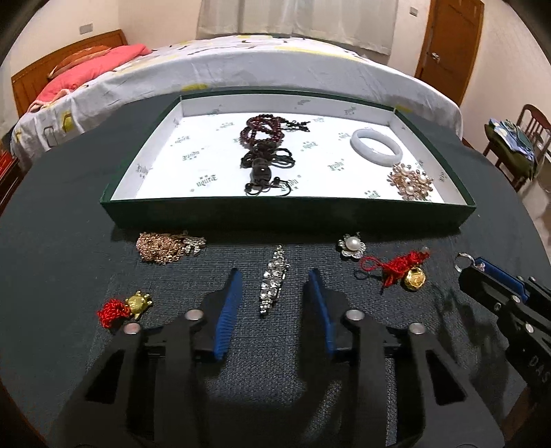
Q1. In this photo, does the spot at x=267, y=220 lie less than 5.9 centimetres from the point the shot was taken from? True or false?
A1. False

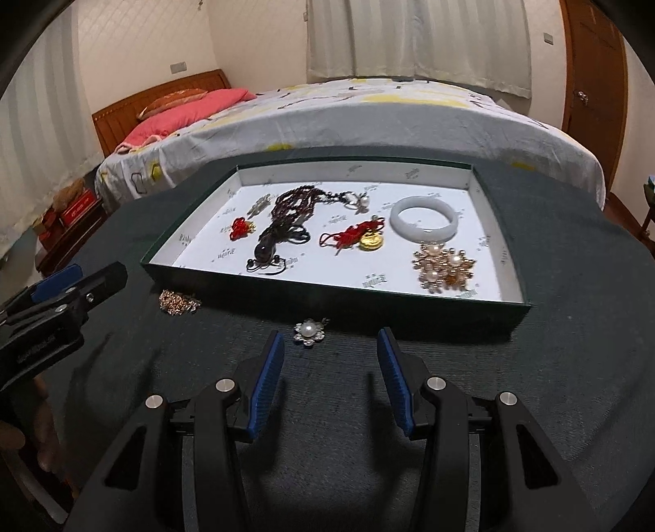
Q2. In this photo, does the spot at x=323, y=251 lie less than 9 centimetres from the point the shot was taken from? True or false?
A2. False

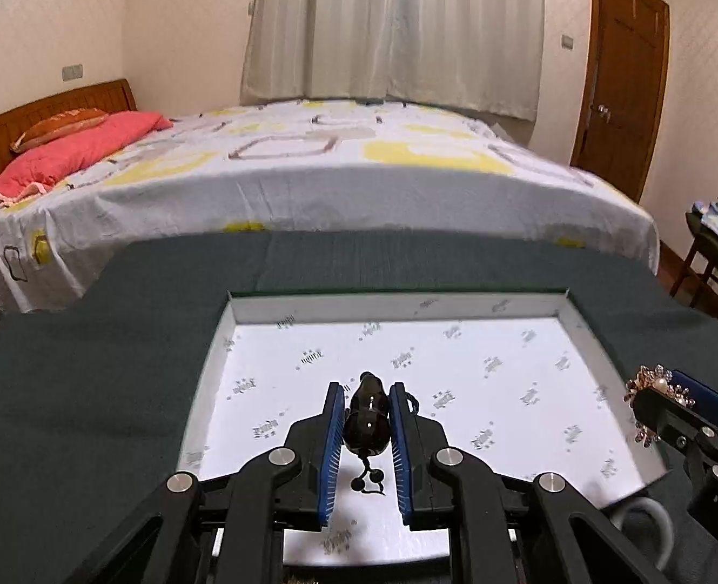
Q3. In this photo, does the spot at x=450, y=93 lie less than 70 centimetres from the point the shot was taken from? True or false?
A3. False

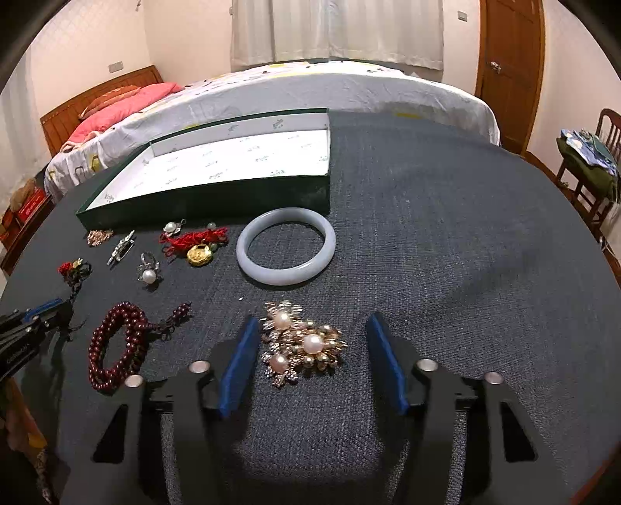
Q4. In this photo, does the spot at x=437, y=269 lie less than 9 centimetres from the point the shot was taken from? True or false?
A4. False

